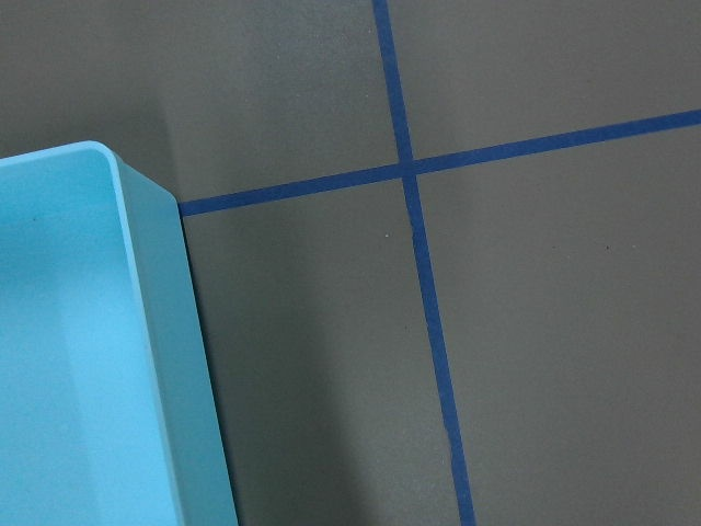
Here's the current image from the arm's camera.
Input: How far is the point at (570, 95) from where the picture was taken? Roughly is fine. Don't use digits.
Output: Thirty-five centimetres.
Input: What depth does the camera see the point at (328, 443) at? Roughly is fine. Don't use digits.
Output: Thirty-six centimetres.
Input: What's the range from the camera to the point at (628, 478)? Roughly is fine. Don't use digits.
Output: Thirty-five centimetres.
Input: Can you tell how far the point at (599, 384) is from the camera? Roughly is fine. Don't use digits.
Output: Thirty-five centimetres.
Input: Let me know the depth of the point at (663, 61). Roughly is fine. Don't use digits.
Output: Thirty-five centimetres.
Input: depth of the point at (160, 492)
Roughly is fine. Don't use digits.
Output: Thirty-six centimetres.
